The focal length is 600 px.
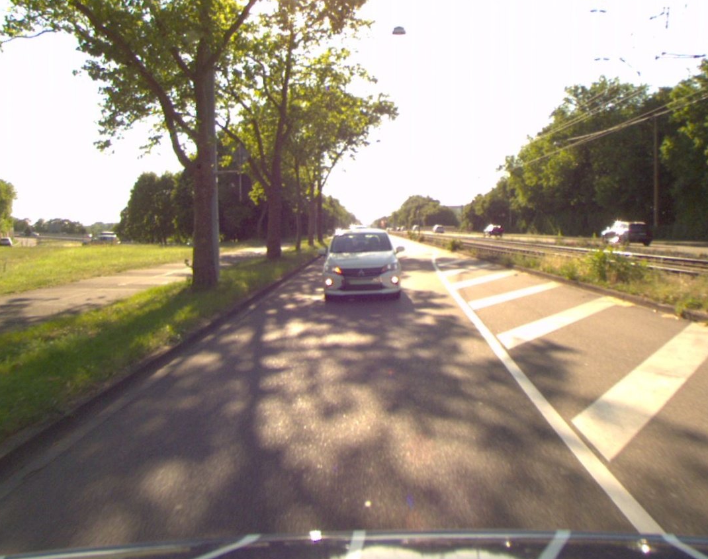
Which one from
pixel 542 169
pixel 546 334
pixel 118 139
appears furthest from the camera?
pixel 542 169

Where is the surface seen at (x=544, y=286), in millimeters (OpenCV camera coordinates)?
(4800, 152, 15154)

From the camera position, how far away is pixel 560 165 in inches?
2720

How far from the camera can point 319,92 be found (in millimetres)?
25627

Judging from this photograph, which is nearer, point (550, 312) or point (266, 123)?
point (550, 312)

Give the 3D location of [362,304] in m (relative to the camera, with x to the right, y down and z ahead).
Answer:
(0.19, 0.51, 13.07)

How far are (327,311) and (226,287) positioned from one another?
10.5 ft

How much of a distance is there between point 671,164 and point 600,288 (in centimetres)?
4316

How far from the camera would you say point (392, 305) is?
41.7 feet

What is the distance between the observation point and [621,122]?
60497mm

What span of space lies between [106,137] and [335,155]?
24.6 meters

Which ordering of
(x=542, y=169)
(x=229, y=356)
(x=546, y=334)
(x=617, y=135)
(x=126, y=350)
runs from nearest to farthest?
1. (x=126, y=350)
2. (x=229, y=356)
3. (x=546, y=334)
4. (x=617, y=135)
5. (x=542, y=169)

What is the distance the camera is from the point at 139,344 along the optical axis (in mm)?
7885

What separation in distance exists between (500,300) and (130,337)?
763 centimetres

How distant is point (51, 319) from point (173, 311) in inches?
131

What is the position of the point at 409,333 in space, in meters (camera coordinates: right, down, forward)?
(0.88, 0.82, 9.43)

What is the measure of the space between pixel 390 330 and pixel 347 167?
3835cm

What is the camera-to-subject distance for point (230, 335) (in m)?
9.63

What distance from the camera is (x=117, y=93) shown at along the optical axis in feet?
70.0

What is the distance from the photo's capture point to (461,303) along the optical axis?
1250cm

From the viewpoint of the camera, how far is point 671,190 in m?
50.7

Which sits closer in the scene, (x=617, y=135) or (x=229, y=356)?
(x=229, y=356)

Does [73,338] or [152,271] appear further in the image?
[152,271]
